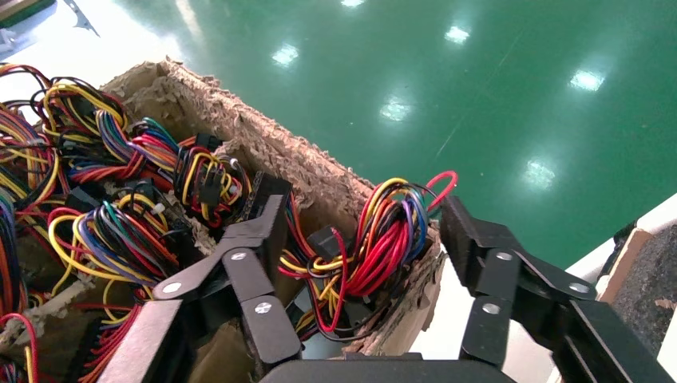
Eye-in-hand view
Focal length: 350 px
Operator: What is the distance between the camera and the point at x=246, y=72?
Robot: Around 5.5 feet
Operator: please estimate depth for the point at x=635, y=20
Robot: Around 5.2 feet
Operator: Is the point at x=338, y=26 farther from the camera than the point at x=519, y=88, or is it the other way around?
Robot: The point at x=338, y=26
